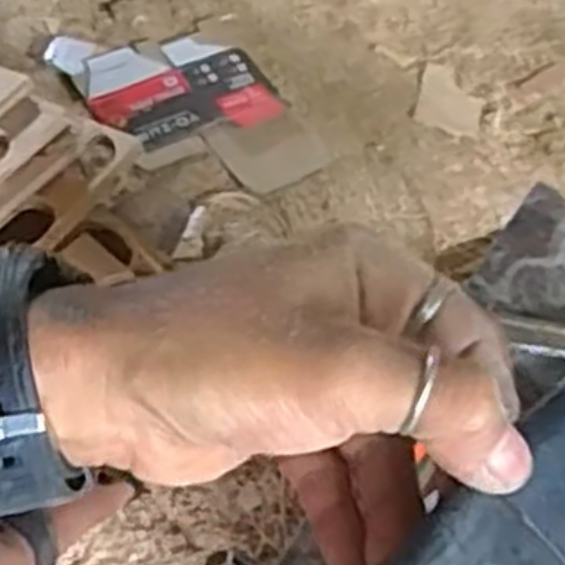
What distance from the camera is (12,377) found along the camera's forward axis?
0.255 meters

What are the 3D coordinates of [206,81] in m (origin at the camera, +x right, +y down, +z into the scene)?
(-0.086, -0.227, 1.146)

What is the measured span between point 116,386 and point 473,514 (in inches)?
3.61

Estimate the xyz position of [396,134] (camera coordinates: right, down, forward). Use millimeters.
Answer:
(125, -166, 1165)

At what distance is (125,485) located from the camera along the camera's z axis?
82.6 cm

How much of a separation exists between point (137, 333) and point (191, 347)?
15mm

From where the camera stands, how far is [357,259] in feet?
0.917

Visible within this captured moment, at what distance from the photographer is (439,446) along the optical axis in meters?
0.247

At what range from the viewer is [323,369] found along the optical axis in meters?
0.243

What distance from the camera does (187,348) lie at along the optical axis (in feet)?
0.817

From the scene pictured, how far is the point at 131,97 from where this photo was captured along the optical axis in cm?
111.1

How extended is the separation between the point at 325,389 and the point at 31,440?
0.075 m

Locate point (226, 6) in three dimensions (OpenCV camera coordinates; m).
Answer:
(-0.067, -0.336, 1.233)

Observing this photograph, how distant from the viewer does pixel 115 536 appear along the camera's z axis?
859 mm

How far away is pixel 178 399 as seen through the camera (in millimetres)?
249

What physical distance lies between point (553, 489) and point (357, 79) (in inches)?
38.69

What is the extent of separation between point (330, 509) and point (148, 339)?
0.265ft
